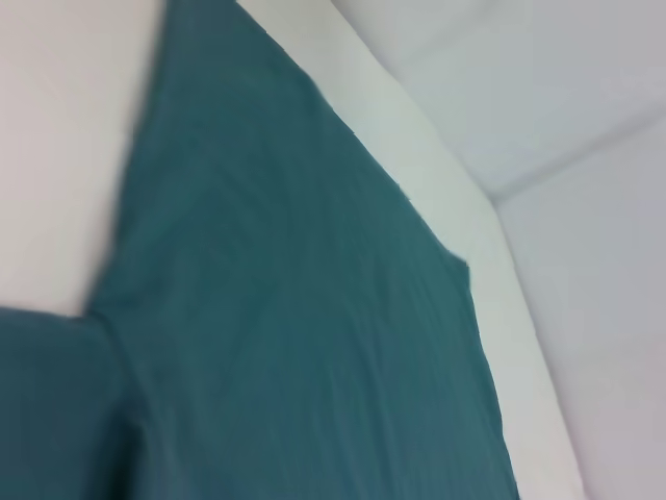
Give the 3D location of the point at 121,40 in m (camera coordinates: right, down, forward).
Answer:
(-0.133, -0.140, 0.417)

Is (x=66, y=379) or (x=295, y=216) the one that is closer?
(x=66, y=379)

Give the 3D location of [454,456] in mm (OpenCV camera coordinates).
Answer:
(112, 177, 557)

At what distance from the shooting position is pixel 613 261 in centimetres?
107.3

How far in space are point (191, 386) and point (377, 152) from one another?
500mm

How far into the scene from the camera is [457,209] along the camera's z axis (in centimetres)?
99.0

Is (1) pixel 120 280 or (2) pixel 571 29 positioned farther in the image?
(2) pixel 571 29

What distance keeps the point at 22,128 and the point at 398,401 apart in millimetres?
341

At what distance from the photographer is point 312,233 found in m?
0.519

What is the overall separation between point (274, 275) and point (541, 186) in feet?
2.996

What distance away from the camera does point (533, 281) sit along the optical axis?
1.142 metres

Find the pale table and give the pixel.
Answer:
[62,156]

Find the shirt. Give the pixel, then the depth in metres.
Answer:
(290,343), 0.419 metres

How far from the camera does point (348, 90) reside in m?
0.781

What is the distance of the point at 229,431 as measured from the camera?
0.330 metres

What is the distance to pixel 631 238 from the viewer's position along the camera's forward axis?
107.3cm

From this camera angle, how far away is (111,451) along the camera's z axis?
26.3 cm

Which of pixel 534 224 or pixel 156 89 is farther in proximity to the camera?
pixel 534 224

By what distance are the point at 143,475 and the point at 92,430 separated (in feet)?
0.093
